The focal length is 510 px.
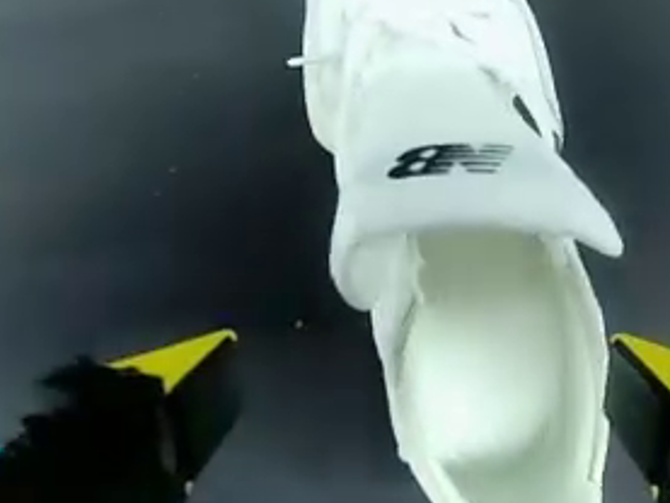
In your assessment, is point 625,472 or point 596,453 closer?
point 596,453

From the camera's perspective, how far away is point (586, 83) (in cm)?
22.2

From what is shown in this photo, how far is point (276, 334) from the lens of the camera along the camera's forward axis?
0.26m

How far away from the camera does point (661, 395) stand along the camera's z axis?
0.236 feet

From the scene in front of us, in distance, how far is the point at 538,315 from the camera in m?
0.16

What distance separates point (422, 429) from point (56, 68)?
0.878 feet

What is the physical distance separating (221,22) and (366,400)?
0.678 ft

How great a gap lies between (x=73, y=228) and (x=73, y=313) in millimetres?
49

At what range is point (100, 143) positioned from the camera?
255 mm

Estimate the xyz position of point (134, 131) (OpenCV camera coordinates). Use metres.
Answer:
(-0.109, -0.059, 0.252)

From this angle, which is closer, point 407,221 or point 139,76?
point 407,221

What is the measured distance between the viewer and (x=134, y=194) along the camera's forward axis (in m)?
0.26

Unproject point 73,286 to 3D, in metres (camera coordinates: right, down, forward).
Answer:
(-0.152, 0.026, 0.268)

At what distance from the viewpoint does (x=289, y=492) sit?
26.9 cm

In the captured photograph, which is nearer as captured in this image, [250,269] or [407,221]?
[407,221]

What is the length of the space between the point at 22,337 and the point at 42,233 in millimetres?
71

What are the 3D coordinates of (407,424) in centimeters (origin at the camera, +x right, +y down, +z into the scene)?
(2.3, 6.1, 17.1)

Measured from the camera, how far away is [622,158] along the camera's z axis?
224 millimetres

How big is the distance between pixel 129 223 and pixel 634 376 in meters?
0.24

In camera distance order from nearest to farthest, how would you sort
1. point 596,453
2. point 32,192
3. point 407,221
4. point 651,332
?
point 407,221 < point 596,453 < point 651,332 < point 32,192

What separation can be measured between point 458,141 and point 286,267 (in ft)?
0.55

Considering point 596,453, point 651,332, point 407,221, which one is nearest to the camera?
point 407,221

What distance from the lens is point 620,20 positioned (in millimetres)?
215
